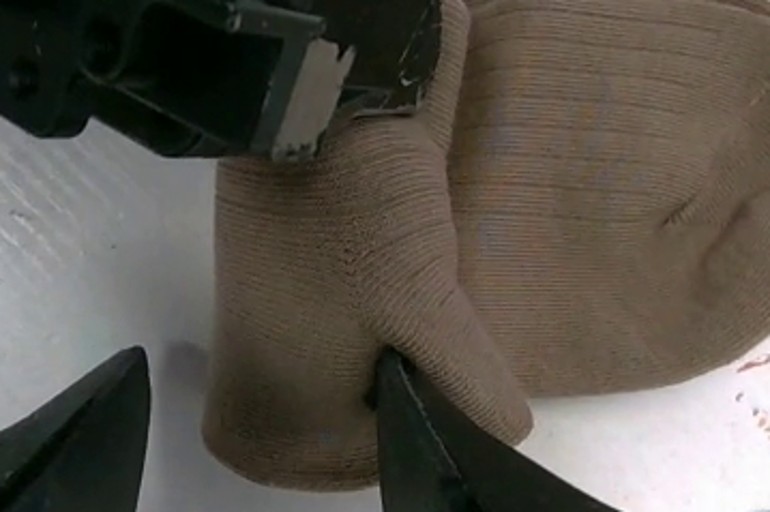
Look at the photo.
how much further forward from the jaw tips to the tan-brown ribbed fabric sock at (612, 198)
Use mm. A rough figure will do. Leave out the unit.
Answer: 33
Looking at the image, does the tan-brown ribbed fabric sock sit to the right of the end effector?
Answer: Yes.
